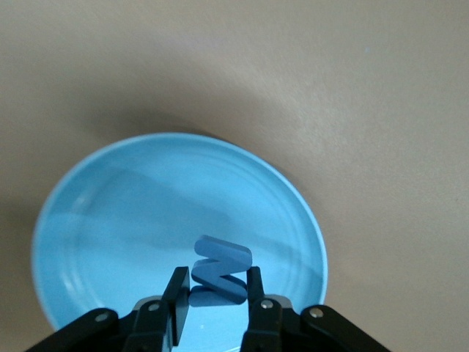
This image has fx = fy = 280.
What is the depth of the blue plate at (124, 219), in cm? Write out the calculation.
True size ≈ 18.9 cm
Opposite edges: (34, 236), (313, 216)
Size in the image = √((313 - 34)² + (236 - 216)²) = 280 px
Depth = focal length · true size / size in the image = 280 · 18.9 / 280 = 18.9 cm
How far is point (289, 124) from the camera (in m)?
0.190
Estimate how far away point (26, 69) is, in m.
0.183
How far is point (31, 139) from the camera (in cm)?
19.3
